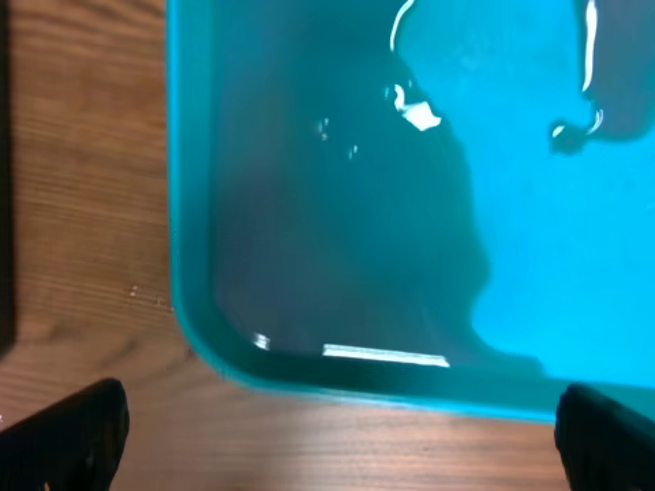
Prompt: Say the depth of the surface at (449, 164).
A: 116 millimeters
B: 464 millimeters
C: 292 millimeters
D: 184 millimeters
Response: D

Prompt: Now find how far the surface at (449, 164) is from the surface at (139, 119).
A: 69 millimeters
B: 134 millimeters
Response: B

Prompt: Where along the depth axis is the surface at (265, 83), counting from the camera?
A: 182 millimeters
B: 42 millimeters
C: 88 millimeters
Response: A

Prompt: Where along the depth axis is the surface at (579, 405), counting from the camera?
A: 46 millimeters
B: 85 millimeters
Response: B

